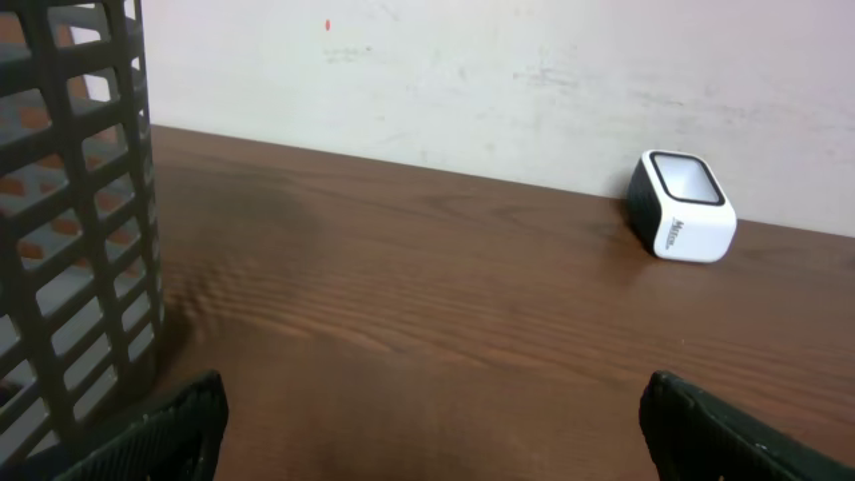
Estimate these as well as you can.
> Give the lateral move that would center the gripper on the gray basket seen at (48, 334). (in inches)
left 5.6 in
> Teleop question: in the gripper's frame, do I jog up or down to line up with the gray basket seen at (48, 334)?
down
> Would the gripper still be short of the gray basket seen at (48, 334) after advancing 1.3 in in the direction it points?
yep
